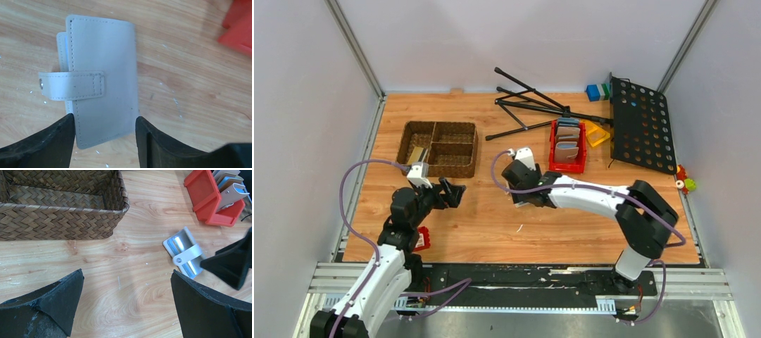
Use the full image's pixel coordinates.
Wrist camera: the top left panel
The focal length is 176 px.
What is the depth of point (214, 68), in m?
0.195
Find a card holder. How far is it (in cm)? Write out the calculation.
Location: (104, 69)
Opposite edges: (84, 16), (92, 146)
Apparent size = √((92 - 84)² + (146 - 16)²) = 130 px
Physical size ≈ 11.0 cm
Distance from the camera = focal length · physical size / apparent size = 176 · 11.0 / 130 = 14.9 cm
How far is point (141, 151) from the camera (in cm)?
11.8
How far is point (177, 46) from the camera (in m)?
0.188
